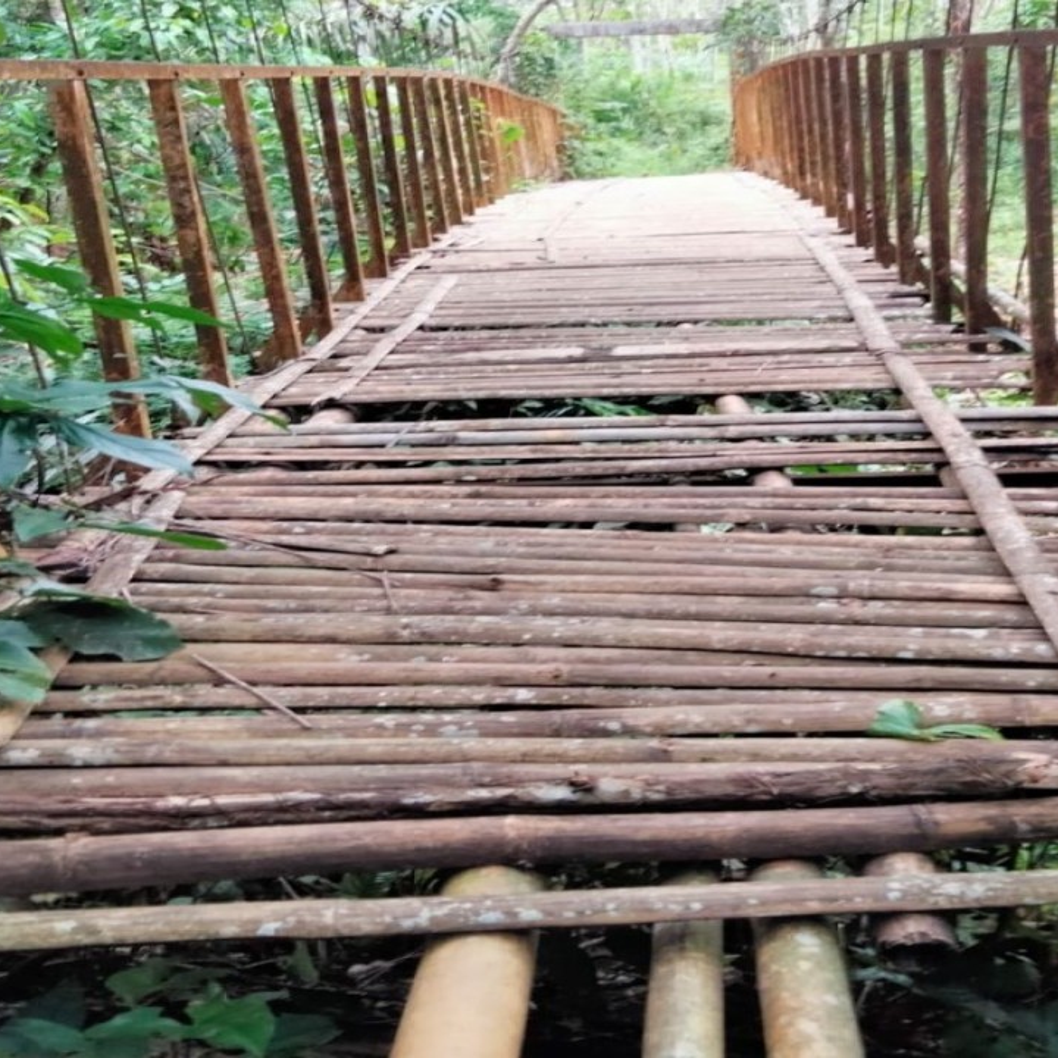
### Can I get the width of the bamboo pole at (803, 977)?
0.3 ft

